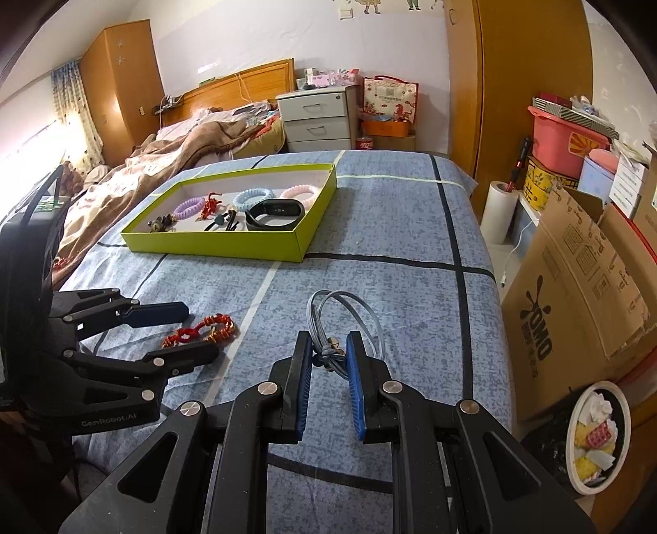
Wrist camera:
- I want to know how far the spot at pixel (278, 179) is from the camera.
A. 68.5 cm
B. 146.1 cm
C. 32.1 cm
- C
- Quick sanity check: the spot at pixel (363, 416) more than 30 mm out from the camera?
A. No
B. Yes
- B
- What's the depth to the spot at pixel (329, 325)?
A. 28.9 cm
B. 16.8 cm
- B
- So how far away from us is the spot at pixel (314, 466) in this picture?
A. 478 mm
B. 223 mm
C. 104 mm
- C
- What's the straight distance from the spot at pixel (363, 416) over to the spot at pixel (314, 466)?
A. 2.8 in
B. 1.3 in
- A
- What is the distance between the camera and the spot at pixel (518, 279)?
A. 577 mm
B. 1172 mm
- A
